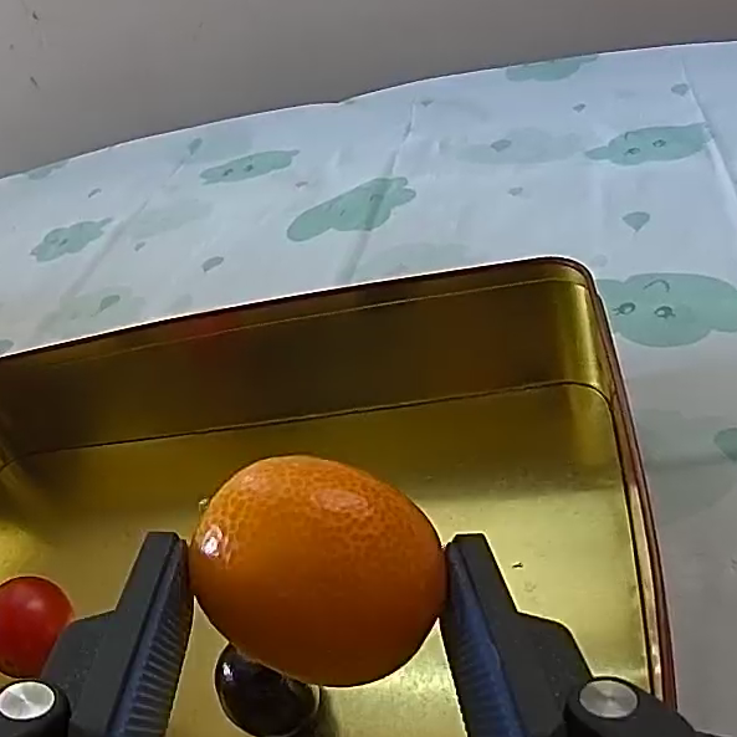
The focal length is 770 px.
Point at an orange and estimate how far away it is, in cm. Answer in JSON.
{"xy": [315, 567], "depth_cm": 10.5}
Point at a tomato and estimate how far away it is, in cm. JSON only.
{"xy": [24, 612], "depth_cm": 19.8}
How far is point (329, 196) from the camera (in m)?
0.399
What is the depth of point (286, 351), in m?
0.244
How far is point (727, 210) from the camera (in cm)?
28.0
